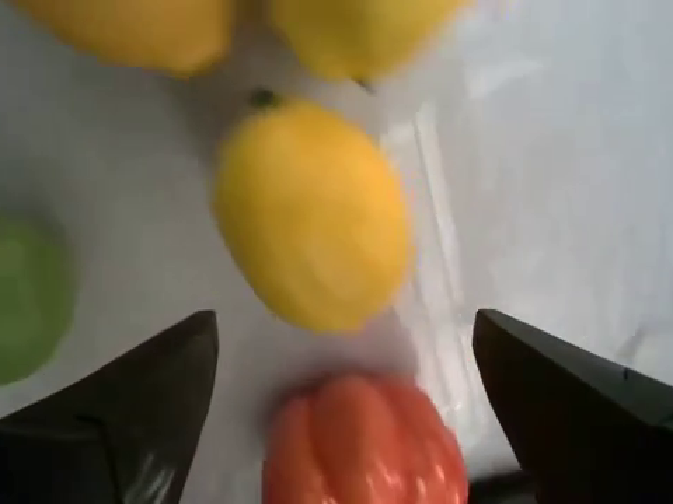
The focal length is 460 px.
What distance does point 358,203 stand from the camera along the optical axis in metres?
0.101

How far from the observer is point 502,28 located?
13.0 cm

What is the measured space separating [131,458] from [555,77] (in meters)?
0.149

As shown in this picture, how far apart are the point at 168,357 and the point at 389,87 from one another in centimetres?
9.8

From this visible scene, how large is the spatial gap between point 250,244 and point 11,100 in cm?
8.1

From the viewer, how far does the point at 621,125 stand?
15.4cm

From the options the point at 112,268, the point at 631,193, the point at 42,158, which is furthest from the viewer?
the point at 631,193

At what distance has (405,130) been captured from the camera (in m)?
0.141

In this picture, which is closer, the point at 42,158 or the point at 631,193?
the point at 42,158

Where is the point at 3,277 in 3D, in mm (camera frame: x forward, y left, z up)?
(107, 84, -7)

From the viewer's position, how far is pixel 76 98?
0.387 ft

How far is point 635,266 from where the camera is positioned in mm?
190

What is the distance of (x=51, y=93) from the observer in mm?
116

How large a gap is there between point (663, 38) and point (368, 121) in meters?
0.091

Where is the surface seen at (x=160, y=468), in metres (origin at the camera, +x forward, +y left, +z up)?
(0.072, 0.029, -0.036)

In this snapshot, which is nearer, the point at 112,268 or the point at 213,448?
the point at 112,268

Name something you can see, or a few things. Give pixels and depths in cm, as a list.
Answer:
- yellow lemon [313, 210]: 9.7 cm
- orange-red tomato [362, 441]: 13.9 cm

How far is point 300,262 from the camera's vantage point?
0.100 meters
